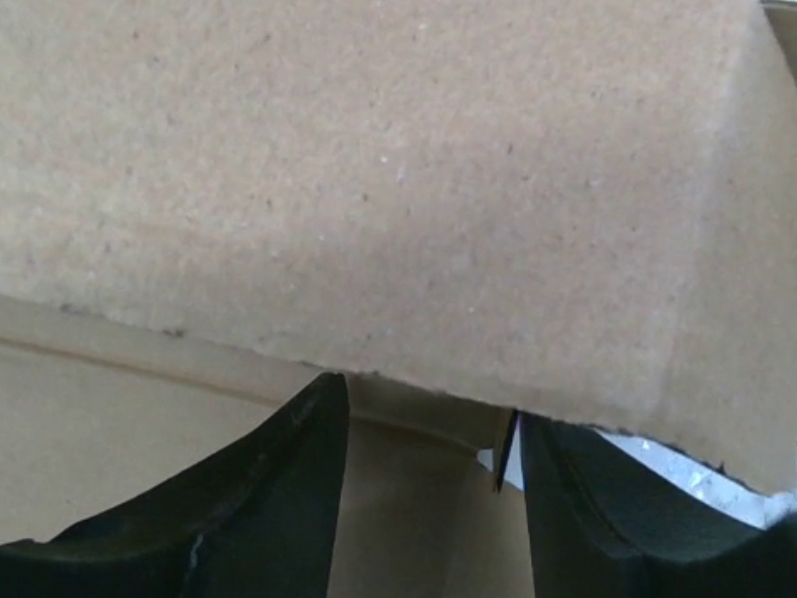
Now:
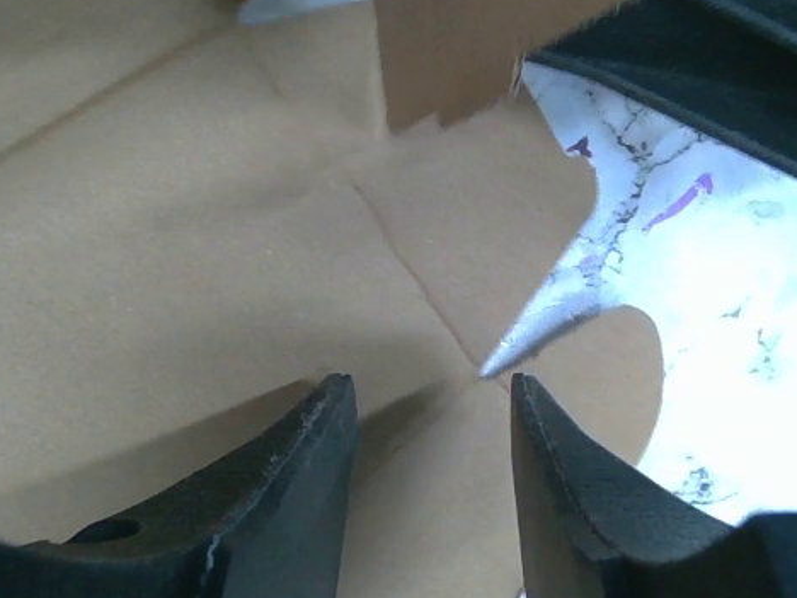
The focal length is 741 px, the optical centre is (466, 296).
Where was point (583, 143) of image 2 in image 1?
hidden
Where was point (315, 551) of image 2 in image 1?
on the gripper
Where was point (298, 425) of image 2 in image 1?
on the gripper
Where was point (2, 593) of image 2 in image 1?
on the gripper
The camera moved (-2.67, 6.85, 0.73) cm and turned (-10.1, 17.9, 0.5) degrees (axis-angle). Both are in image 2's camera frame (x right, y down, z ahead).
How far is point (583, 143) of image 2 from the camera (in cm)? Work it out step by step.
Match in image 1: hidden, so can't triangulate
Depth ≈ 17.9 cm
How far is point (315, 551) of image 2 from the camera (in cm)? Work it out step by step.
Match in image 1: it moves with the camera, so can't triangulate
Depth ≈ 10.5 cm
